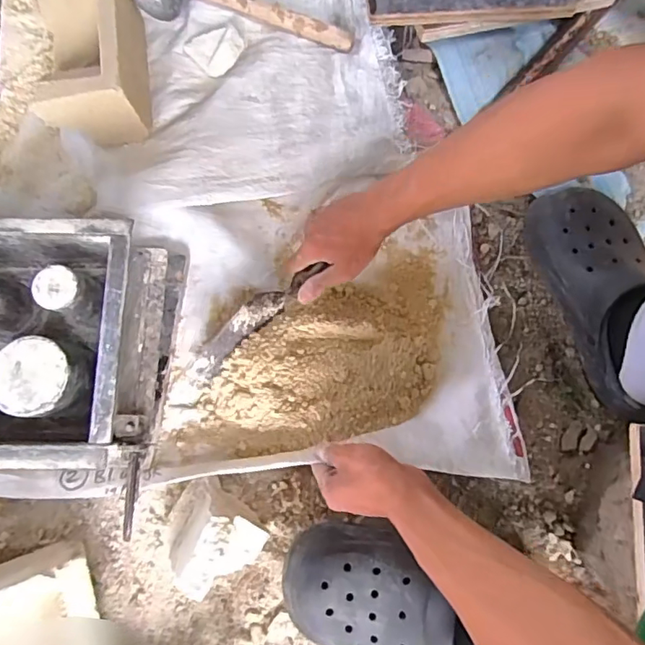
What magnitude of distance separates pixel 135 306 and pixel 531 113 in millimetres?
436

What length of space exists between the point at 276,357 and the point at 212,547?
19.6cm

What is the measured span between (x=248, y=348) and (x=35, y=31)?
1.685 feet

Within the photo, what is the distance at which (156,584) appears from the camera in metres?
0.556

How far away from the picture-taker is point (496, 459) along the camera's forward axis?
0.528 metres

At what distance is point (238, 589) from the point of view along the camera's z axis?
556 mm

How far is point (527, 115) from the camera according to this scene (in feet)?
1.152

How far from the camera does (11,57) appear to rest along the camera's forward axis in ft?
2.182

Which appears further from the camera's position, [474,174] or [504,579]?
[474,174]

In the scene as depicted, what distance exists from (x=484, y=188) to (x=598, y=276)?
20.7 cm

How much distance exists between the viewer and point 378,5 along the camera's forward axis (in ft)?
1.914

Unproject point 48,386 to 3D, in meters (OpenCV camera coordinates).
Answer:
(-0.252, 0.058, 0.487)

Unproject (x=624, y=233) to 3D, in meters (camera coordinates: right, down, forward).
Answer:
(0.336, -0.099, 0.569)

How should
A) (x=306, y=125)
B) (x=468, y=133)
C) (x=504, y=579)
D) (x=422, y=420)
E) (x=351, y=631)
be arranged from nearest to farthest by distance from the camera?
(x=504, y=579), (x=468, y=133), (x=351, y=631), (x=422, y=420), (x=306, y=125)

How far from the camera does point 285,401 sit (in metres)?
0.571

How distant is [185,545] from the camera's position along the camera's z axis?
51.3 cm

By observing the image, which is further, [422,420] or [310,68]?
[310,68]

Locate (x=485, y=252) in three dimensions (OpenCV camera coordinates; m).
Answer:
(0.203, -0.087, 0.640)

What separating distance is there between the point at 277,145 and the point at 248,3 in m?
0.195

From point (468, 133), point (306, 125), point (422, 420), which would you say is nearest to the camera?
point (468, 133)

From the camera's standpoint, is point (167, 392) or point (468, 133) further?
point (167, 392)

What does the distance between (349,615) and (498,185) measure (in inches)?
15.63

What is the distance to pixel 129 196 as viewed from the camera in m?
0.616
